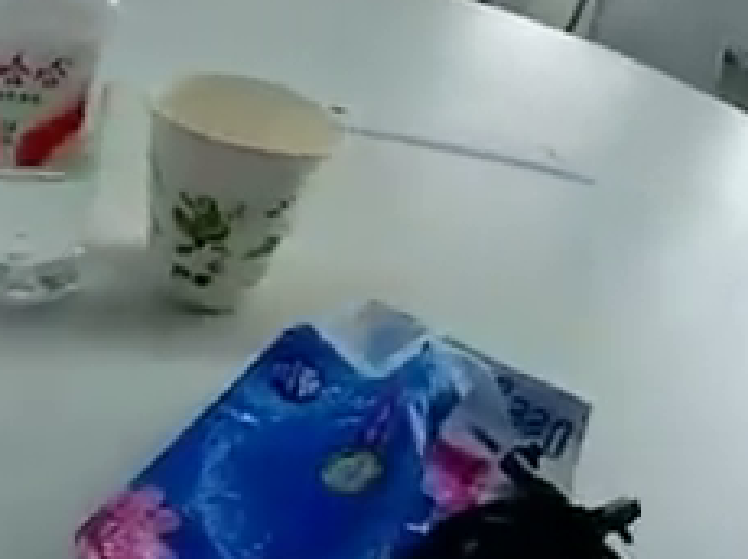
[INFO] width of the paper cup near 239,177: 2.4 inches.
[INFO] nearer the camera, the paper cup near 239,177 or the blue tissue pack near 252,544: The blue tissue pack.
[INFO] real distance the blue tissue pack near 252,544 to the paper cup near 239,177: 4.8 inches.
